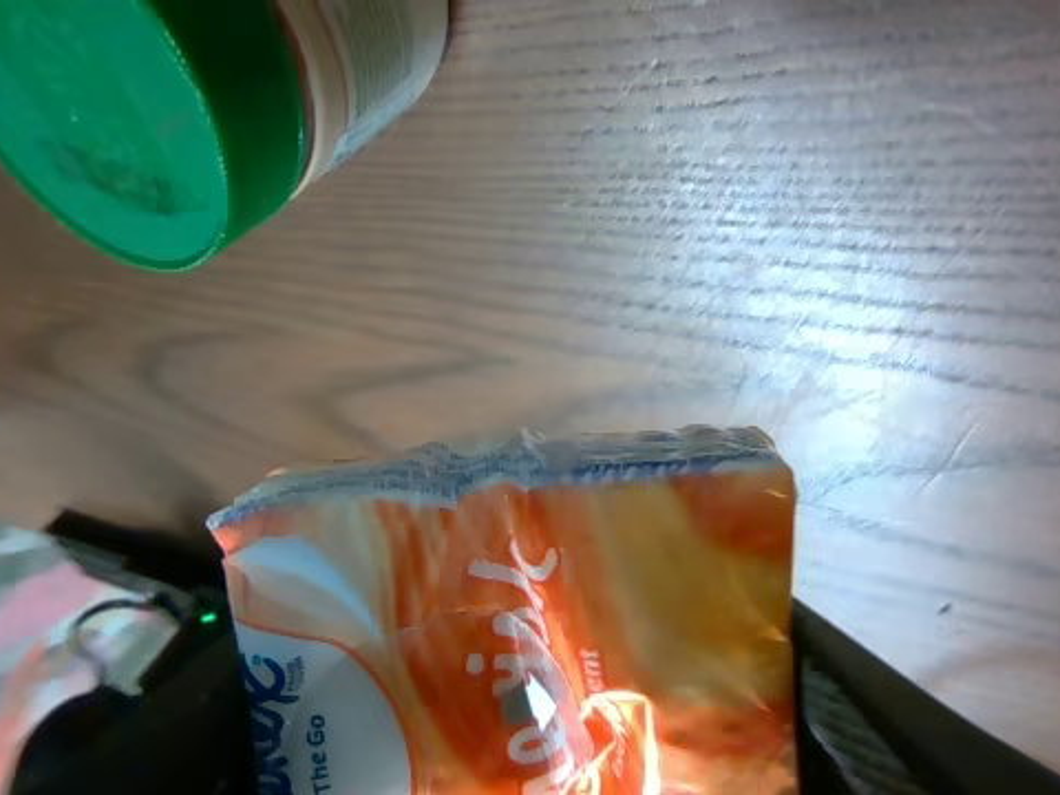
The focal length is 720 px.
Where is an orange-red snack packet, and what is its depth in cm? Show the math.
Pixel: (513, 597)
Edge pixels: (232, 610), (789, 610)
Span in the image = 789 − 232 = 557 px
Physical span ≈ 6.0 cm
Distance = focal length × physical span ÷ span in the image = 720 × 6.0 ÷ 557 = 7.8 cm
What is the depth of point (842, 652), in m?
0.07
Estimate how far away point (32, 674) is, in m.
0.94
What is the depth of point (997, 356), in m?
0.17
